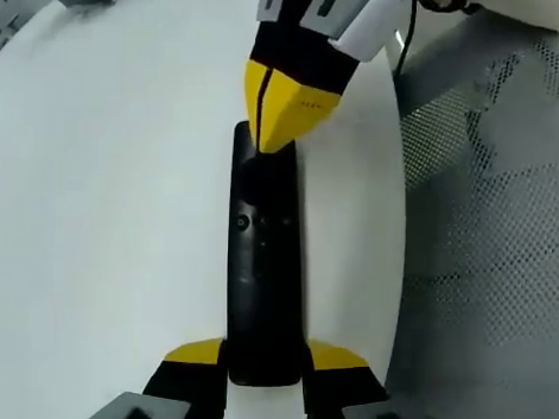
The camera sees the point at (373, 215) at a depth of 0.153 m.
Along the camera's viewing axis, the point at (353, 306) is 0.134 m out.
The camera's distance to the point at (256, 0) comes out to 0.237 m.
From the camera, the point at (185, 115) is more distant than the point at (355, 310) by 0.034 m.
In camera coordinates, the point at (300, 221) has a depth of 0.148 m.
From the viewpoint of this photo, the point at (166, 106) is 0.171 m away.
